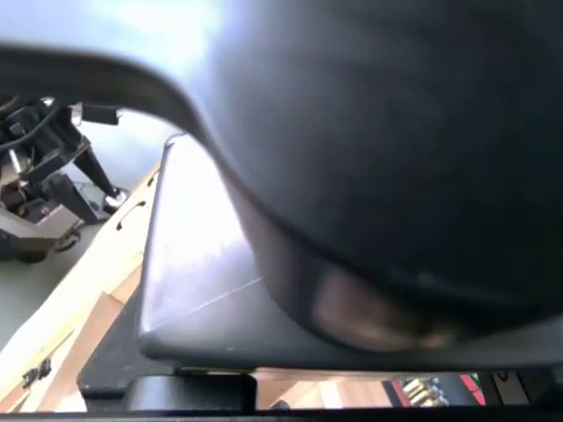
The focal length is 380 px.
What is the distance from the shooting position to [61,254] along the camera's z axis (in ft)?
5.802

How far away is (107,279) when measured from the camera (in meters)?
0.779

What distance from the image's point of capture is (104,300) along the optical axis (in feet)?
2.482

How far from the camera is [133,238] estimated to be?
89.0 centimetres
